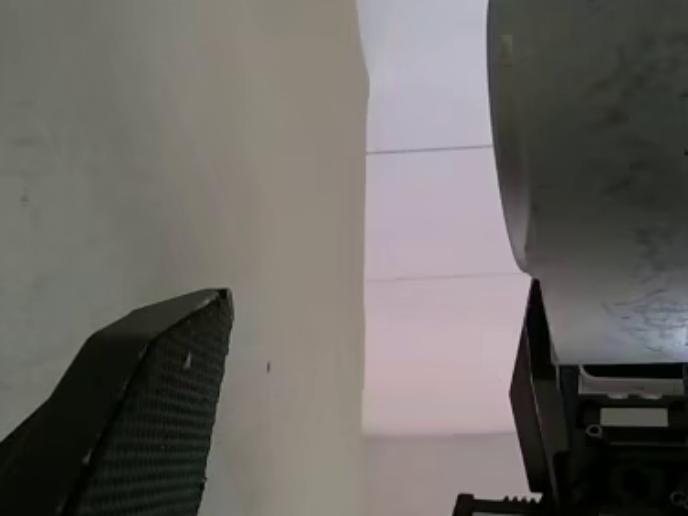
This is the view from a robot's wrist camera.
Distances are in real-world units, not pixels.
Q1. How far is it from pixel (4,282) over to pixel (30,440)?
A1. 91 mm

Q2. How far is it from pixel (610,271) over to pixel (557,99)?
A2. 26 mm

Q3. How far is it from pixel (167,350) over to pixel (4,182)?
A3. 90 mm

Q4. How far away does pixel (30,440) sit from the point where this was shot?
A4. 66 mm

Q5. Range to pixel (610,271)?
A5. 100 mm

